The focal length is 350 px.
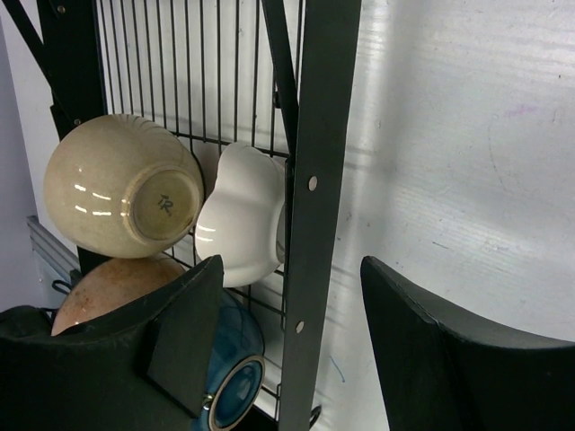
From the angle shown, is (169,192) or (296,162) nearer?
(296,162)

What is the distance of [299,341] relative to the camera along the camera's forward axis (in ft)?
0.766

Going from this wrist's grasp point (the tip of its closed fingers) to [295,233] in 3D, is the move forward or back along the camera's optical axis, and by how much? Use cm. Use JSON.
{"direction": "forward", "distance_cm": 4.3}

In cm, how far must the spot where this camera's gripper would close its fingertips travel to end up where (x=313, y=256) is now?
6.7

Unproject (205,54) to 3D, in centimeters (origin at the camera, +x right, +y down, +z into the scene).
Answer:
(-7.2, -13.5, 28.4)

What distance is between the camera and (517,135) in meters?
0.176

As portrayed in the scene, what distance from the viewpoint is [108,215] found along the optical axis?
0.780 ft

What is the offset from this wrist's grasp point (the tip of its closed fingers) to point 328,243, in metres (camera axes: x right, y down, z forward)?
(0.023, -0.004, 0.076)

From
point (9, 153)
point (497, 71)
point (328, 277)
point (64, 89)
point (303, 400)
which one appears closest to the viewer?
point (497, 71)

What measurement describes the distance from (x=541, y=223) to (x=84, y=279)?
1.077 ft

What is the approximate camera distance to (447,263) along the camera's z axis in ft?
0.707

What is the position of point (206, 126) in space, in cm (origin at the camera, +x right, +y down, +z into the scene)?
(-7.6, -8.1, 30.1)

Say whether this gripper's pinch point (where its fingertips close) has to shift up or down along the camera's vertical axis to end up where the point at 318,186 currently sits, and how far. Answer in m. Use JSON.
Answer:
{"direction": "up", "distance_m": 0.037}

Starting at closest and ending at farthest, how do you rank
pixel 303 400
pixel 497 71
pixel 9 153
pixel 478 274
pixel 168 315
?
pixel 168 315 → pixel 497 71 → pixel 478 274 → pixel 303 400 → pixel 9 153

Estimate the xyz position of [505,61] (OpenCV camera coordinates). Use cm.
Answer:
(10.3, -7.8, 17.1)

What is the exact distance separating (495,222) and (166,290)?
0.571 feet

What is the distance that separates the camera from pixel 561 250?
0.177m

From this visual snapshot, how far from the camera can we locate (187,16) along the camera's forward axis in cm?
28.3

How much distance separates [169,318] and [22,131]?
733 mm

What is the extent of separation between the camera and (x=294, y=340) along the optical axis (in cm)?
22.7

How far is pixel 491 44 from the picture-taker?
172mm

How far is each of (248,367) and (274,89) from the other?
20.7cm

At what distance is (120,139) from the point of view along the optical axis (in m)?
0.244

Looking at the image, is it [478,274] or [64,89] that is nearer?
[478,274]

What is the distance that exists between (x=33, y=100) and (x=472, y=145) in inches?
24.98

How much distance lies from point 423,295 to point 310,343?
0.541ft

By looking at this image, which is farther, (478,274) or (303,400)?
(303,400)
